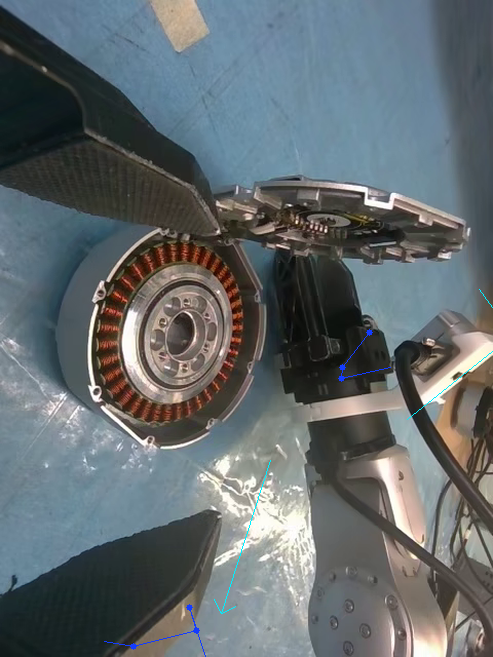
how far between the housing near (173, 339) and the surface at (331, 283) 10.8 centimetres.
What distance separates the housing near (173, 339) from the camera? 18.6 centimetres.
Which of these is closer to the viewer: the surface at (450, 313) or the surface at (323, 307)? The surface at (450, 313).
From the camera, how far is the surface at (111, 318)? 15.7 centimetres.
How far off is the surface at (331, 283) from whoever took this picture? 24.5 centimetres.
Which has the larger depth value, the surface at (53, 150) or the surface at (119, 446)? The surface at (119, 446).
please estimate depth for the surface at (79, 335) 14.7 centimetres.
